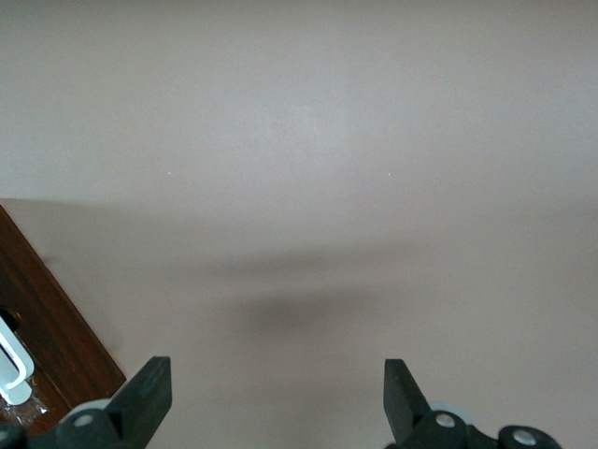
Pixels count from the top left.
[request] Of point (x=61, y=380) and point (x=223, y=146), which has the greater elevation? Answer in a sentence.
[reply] Of point (x=61, y=380) and point (x=223, y=146), point (x=61, y=380) is higher.
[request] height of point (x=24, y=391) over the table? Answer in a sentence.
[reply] Point (x=24, y=391) is 170 millimetres above the table.
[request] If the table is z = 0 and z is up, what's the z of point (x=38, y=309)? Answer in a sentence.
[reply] Relative to the table, the height of point (x=38, y=309) is 63 millimetres.
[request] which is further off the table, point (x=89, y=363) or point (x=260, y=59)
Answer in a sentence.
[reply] Of point (x=89, y=363) and point (x=260, y=59), point (x=89, y=363) is higher.
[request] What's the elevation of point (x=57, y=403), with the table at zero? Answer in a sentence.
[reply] Measured up from the table, point (x=57, y=403) is at 132 millimetres.
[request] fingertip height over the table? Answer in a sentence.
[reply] To bring its tips level with the table, the hand must descend 408 millimetres.
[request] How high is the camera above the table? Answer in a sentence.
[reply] The lens's height over the table is 559 millimetres.
